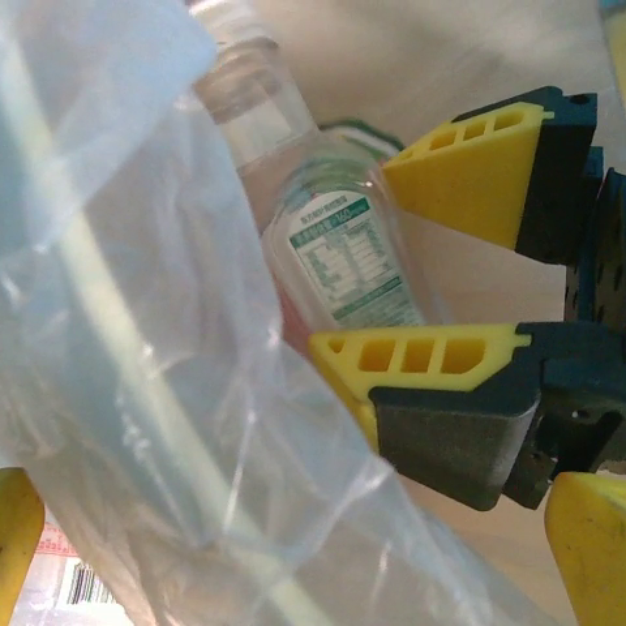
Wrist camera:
left-right and up-down from the gripper's centerline to the barcode at column 85, row 587 ... left 10.1 centimeters, then down 16.1 centimeters
end effector to the barcode at column 85, row 587 axial ... 9.0 centimeters
